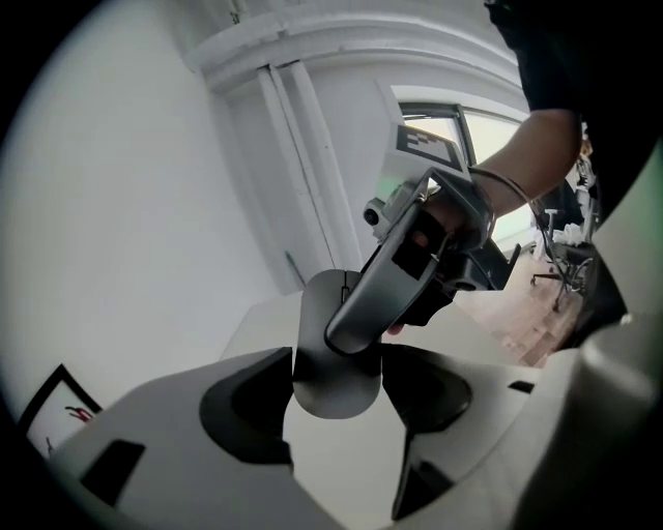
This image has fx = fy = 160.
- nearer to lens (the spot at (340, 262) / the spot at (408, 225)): spot at (408, 225)
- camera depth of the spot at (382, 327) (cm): 9.8
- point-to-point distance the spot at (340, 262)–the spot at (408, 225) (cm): 86.2
